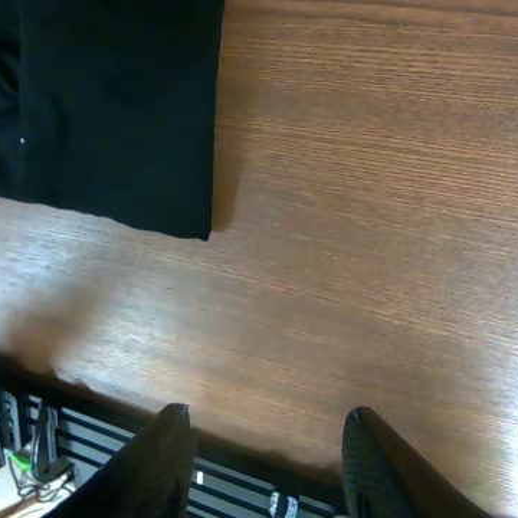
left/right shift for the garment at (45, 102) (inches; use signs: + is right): -6.0
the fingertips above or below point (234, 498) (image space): above
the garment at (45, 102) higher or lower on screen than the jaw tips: higher
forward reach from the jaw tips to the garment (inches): 10.2
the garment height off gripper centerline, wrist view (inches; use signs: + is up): +1.4
